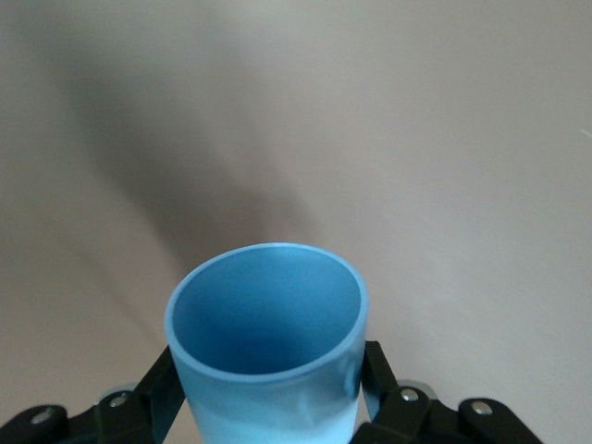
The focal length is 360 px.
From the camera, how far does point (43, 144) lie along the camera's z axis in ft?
0.903

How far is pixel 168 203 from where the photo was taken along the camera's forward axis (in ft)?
0.909

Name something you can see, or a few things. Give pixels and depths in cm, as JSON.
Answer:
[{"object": "cup", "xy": [265, 351], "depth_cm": 18.9}]

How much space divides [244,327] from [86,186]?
190 millimetres

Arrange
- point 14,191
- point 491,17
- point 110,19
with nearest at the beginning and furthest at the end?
point 491,17 → point 110,19 → point 14,191

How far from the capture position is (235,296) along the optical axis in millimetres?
172

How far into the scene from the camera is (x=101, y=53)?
0.854 ft

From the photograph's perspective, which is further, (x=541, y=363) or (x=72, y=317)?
(x=72, y=317)

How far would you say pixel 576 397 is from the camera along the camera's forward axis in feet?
0.857

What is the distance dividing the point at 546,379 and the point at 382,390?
0.219 m

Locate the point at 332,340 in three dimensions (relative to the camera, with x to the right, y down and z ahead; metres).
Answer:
(0.017, 0.058, 0.176)

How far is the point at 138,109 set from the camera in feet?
0.872

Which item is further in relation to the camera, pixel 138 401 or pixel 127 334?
pixel 127 334

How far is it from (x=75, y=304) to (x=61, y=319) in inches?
0.74

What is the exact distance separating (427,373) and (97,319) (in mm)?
268

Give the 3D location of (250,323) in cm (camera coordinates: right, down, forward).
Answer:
(-2.4, 5.0, 18.1)

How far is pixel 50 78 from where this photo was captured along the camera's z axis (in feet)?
0.871

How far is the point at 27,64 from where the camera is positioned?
0.264 meters
